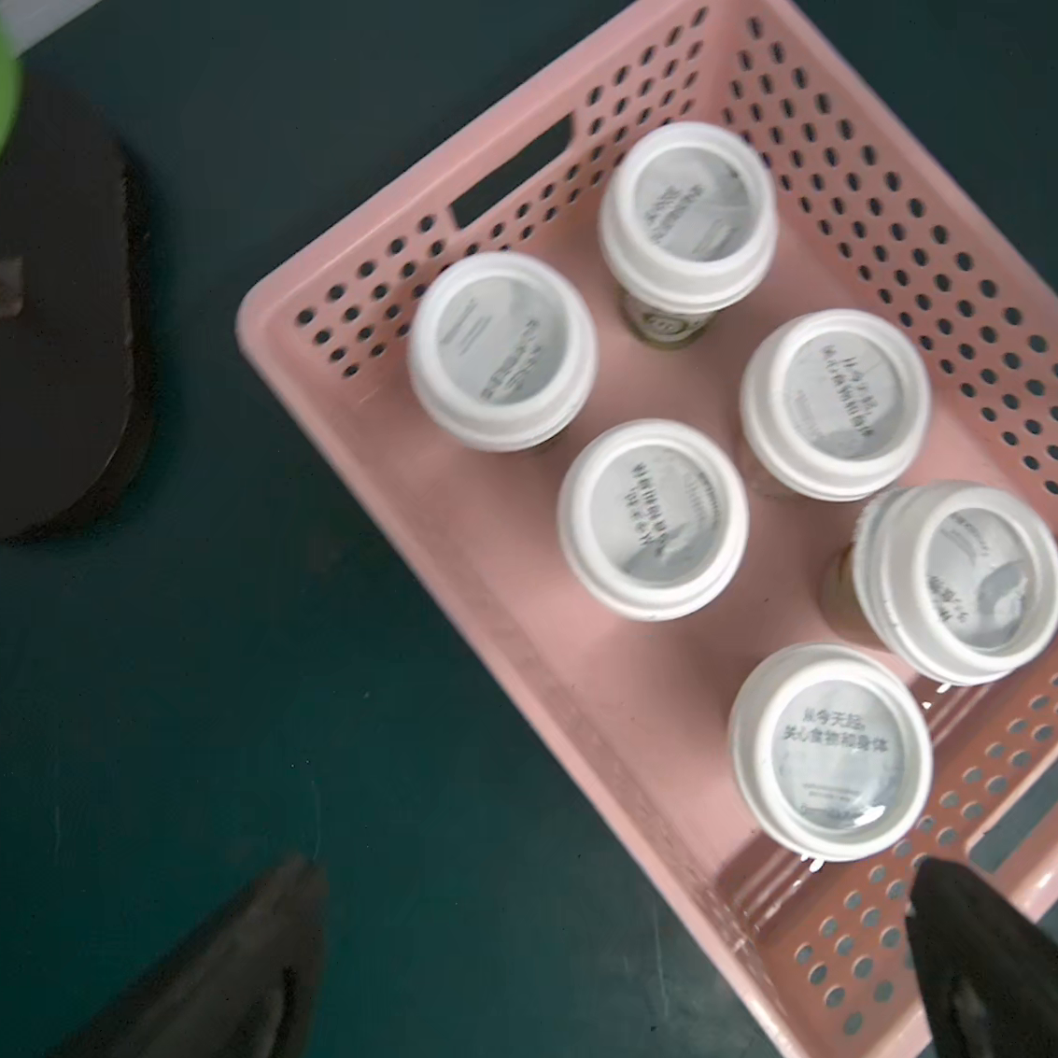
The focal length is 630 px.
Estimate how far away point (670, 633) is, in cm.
29.6
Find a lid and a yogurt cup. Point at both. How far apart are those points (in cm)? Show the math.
Lid: pixel (837, 402), depth ≈ 24.6 cm
Yogurt cup: pixel (500, 356), depth ≈ 23.5 cm
Difference across the image ≈ 13.0 cm
Depth difference = 24.6 − 23.5 = 1.1 cm
Straight-line distance = √(difference across the image² + depth difference²) = √(13.0² + 1.1²) = 13.0 cm
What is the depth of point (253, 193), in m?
0.318
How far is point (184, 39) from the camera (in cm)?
32.6
